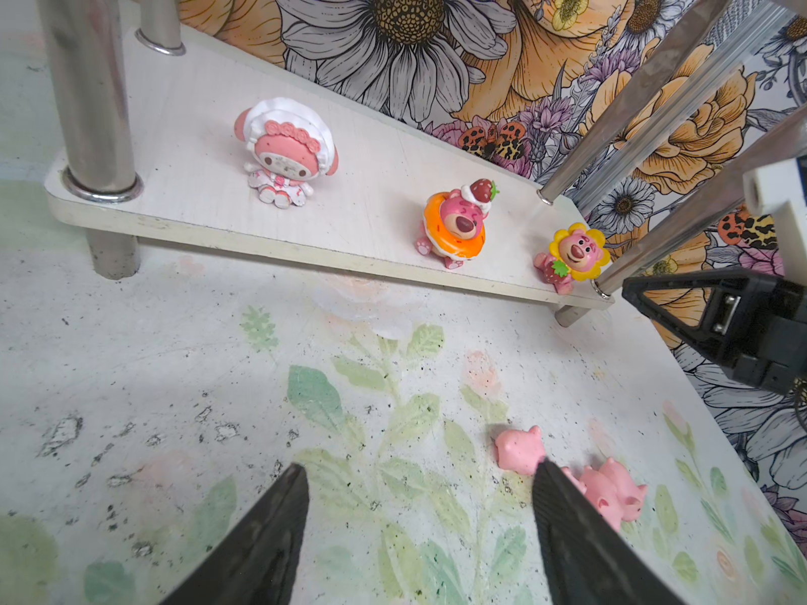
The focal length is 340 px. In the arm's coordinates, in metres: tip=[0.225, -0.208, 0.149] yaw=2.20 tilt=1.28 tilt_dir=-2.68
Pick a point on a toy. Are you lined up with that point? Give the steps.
Toy: pixel (286, 135)
Where the gripper would land, going straight down: (290, 562)
Error right in the picture: about -0.076 m
Error up in the picture: about 0.166 m
Picture right, in the arm's axes = (cos(yaw), sin(yaw)) = (cos(2.20), sin(2.20)) = (-0.589, 0.808)
Picture up, in the arm's axes = (-sin(yaw), cos(yaw)) = (-0.808, -0.589)
Move = error right * picture right + error up * picture up = -0.076 * (-0.589, 0.808) + 0.166 * (-0.808, -0.589) = (-0.089, -0.159) m
New position = tip + move = (0.225, -0.208) + (-0.089, -0.159) = (0.136, -0.367) m
Length of the move = sqrt((-0.089)^2 + (-0.159)^2) = 0.182 m
Lined up (within 0.02 m)? 0.182 >= 0.02, so no
